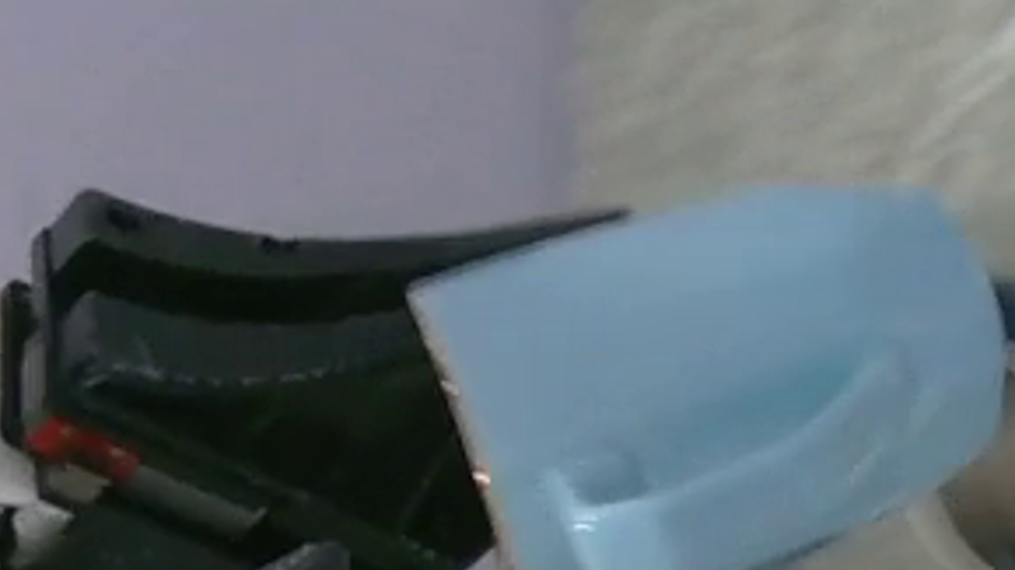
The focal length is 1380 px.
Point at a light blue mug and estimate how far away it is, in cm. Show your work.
Pixel: (705, 389)
Edge pixels: (480, 475), (991, 293)
Span in the image = √((991 - 480)² + (475 - 293)²) = 542 px
True span ≈ 10.7 cm
Depth = focal length · true span / span in the image = 1380 · 10.7 / 542 = 27.2 cm
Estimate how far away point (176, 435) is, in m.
0.257
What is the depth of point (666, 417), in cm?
24.9
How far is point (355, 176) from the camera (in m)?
0.815
